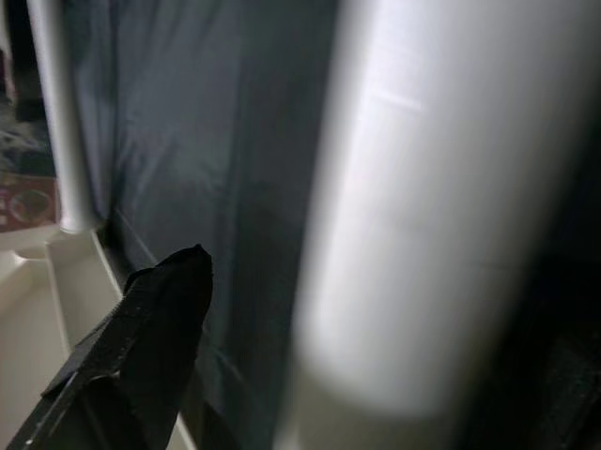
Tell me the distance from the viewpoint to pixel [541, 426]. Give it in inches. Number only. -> 2.7
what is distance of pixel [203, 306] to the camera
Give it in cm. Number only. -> 9.7
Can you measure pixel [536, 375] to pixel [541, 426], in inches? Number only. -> 0.3
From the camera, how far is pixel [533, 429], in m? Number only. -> 0.069
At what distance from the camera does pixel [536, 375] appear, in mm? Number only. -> 70
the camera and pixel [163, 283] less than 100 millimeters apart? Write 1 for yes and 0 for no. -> 1
